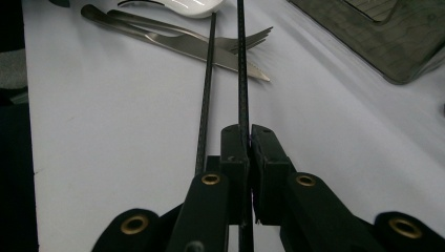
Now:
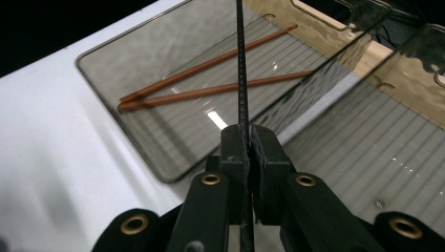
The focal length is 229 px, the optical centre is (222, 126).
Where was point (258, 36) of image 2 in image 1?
out of view
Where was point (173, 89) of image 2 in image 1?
out of view
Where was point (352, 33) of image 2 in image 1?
out of view
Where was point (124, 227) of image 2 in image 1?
on the gripper
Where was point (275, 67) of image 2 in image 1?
out of view
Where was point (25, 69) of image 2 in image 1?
out of view
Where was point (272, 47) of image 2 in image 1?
out of view
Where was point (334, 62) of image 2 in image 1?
out of view
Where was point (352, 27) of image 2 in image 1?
out of view
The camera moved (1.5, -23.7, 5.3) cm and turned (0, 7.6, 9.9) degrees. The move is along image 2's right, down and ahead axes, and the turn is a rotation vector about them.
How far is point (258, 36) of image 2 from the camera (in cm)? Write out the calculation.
In image 1: out of view, so can't triangulate
Depth ≈ 31.1 cm
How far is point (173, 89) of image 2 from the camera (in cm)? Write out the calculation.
In image 1: out of view, so can't triangulate
Depth ≈ 27.3 cm
